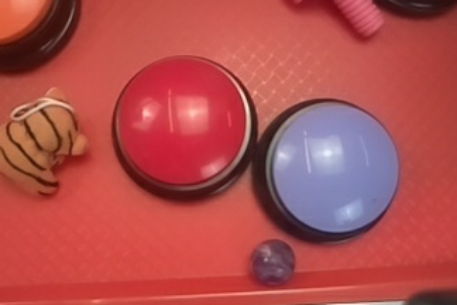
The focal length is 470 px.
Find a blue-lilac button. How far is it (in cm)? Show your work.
Location: (329, 164)
Edge pixels: (292, 230), (366, 111)
Size in pixels = √((366 - 292)² + (230 - 111)²) = 140 px
Actual size ≈ 8.0 cm
Distance from the camera = focal length × actual size / size in pixels = 470 × 8.0 / 140 = 26.9 cm
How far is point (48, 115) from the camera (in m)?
0.255
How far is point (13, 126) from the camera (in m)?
0.258
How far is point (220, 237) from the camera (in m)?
0.289
